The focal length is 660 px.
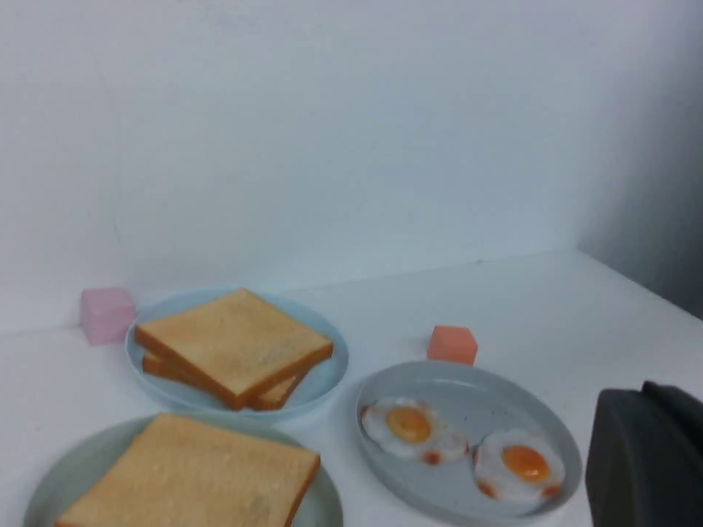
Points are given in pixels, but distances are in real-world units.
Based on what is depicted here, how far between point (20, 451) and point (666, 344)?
70.3 cm

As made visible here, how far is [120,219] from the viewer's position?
1.893 feet

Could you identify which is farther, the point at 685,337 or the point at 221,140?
the point at 685,337

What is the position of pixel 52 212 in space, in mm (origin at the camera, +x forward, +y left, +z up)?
(544, 238, 41)

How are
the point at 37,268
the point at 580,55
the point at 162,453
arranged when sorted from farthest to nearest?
1. the point at 580,55
2. the point at 37,268
3. the point at 162,453

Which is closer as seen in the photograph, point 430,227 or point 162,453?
point 162,453

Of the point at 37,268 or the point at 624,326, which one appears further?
the point at 624,326

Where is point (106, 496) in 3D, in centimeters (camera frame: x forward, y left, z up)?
(36.9, 13.4, -12.8)

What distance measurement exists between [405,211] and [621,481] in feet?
2.18

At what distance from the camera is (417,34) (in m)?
0.64

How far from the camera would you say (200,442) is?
43.0 centimetres

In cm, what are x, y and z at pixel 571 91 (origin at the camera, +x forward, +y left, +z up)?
(78.9, -26.5, 20.7)

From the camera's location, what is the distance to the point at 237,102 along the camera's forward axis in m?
0.58

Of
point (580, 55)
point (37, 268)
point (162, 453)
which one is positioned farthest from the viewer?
point (580, 55)

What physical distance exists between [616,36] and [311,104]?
1.339ft

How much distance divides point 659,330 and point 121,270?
2.134ft

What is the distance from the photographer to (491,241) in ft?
2.83

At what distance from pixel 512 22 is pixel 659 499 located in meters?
0.68

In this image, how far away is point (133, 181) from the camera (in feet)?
1.86

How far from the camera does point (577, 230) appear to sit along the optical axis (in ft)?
3.12

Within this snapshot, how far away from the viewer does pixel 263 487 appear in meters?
0.40

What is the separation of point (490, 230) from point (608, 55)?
0.25 meters

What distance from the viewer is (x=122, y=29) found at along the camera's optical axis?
503 mm
